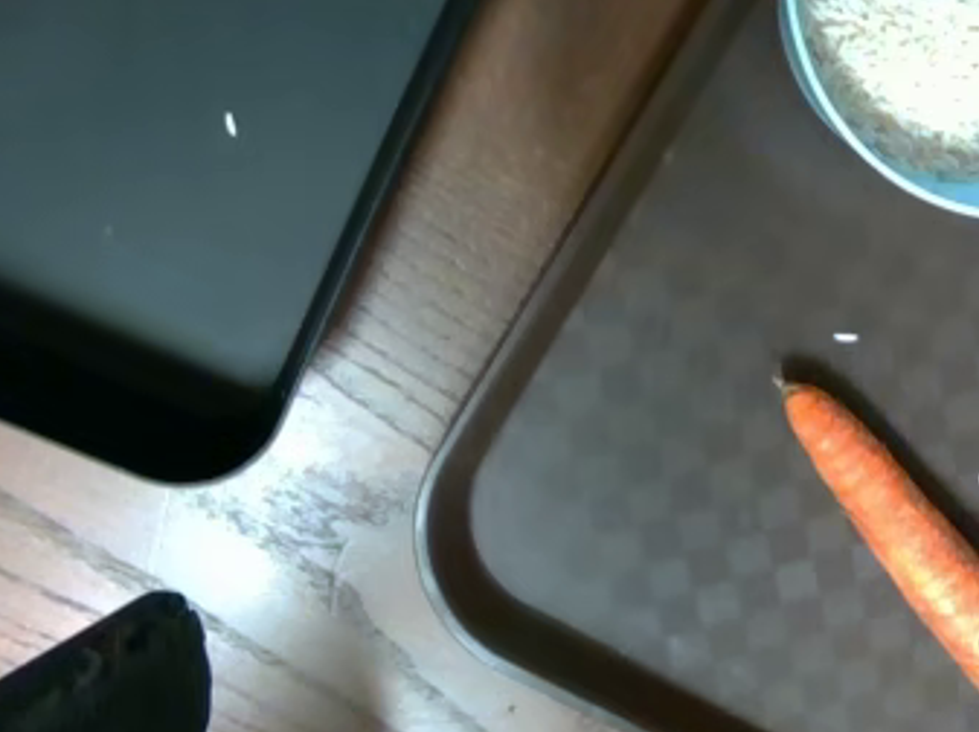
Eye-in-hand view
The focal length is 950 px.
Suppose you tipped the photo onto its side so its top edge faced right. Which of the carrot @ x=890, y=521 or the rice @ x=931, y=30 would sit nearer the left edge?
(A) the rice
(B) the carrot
(B)
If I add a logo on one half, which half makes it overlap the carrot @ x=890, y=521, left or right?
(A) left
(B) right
(B)
